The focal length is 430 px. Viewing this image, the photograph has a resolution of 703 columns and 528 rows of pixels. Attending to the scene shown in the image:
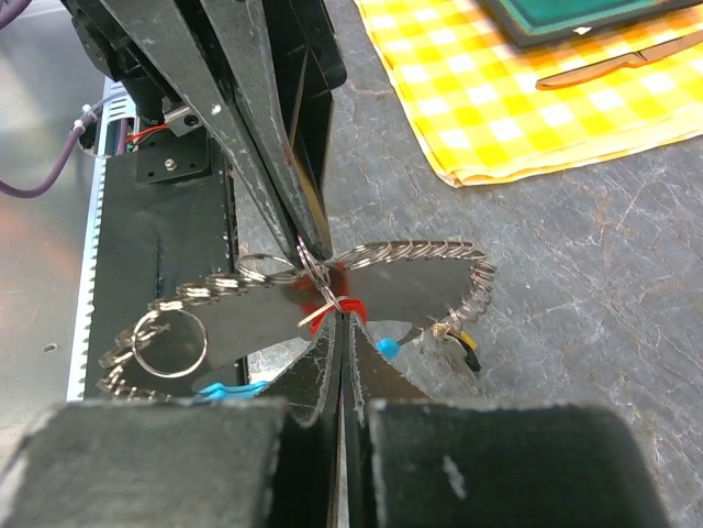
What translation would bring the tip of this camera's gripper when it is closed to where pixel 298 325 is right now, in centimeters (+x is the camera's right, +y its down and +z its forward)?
(-1.7, 0.1, 1.0)

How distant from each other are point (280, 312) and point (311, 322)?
0.039 feet

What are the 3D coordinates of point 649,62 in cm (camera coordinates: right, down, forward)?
(29.8, -20.2, 42.3)

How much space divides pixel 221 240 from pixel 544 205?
275 mm

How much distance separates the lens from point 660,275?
0.320 meters

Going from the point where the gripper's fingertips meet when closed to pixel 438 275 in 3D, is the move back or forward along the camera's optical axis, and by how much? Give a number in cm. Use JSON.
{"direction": "forward", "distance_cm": 2.2}

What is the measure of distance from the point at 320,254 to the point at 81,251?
0.329m

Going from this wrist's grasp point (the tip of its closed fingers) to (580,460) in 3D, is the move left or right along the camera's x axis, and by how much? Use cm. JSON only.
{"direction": "right", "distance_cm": 1.9}

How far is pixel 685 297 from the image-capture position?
0.310 meters

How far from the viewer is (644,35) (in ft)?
1.449

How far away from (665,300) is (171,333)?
33.3 cm

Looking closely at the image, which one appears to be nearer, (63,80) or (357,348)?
(357,348)

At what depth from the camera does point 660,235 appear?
0.336 meters

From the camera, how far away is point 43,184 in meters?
0.408

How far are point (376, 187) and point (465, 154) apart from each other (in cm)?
8.3

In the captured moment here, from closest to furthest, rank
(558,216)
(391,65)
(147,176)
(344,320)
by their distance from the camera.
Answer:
(344,320) → (558,216) → (147,176) → (391,65)

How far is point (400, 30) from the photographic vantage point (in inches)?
18.90

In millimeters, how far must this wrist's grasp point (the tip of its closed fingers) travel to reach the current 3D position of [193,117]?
112

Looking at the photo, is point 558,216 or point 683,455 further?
point 558,216

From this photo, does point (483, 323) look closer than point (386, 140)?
Yes

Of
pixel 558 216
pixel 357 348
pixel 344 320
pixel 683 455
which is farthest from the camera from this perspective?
pixel 558 216

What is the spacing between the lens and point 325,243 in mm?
139

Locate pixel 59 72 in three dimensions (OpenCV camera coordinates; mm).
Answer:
(-346, -230, 507)

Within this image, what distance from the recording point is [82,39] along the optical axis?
1.134 feet

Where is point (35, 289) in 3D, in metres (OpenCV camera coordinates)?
(-0.267, 0.021, 0.361)

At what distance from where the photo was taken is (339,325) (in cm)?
13.6

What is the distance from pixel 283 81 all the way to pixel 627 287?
296 mm
